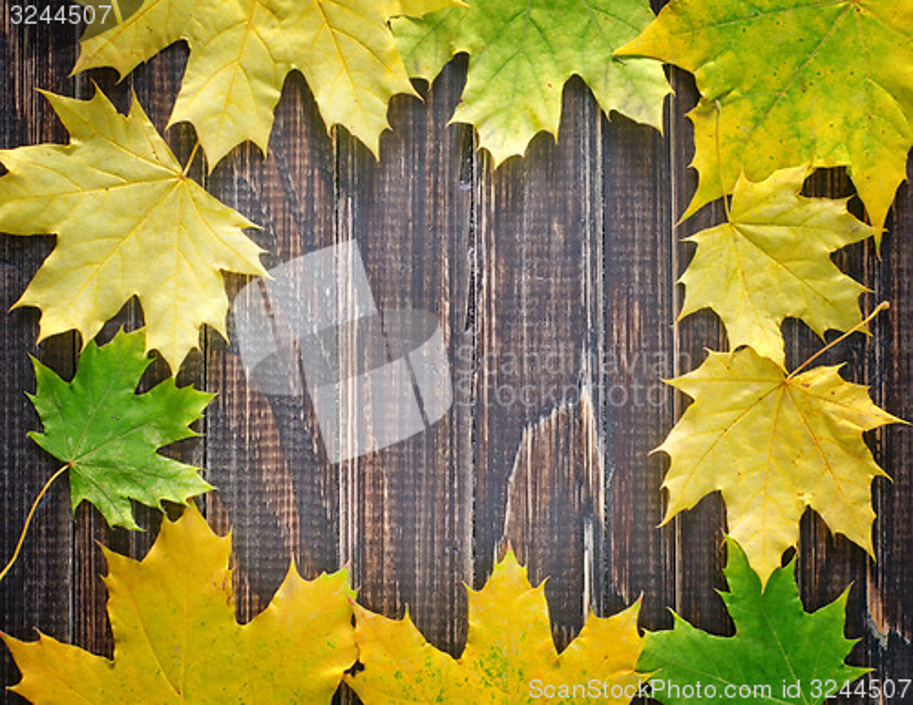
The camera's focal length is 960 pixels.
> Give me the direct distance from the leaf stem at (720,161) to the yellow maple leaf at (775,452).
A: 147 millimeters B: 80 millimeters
A
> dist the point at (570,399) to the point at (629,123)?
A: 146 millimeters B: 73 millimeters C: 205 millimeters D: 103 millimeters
A
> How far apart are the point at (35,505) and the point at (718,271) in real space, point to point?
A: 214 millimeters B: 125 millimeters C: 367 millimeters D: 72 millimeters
C
